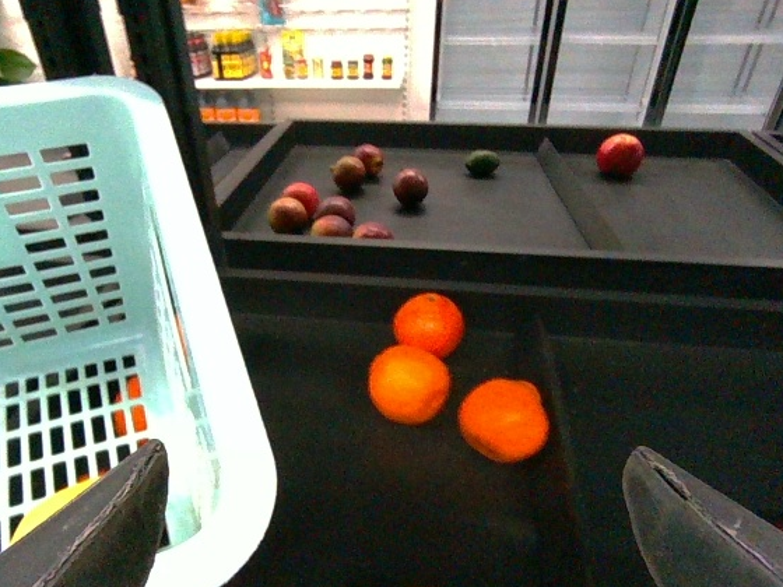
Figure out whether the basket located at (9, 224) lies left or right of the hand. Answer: Left.
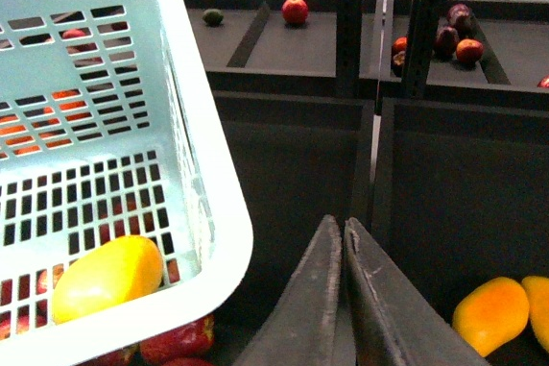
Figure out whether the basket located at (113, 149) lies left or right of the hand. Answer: Left.
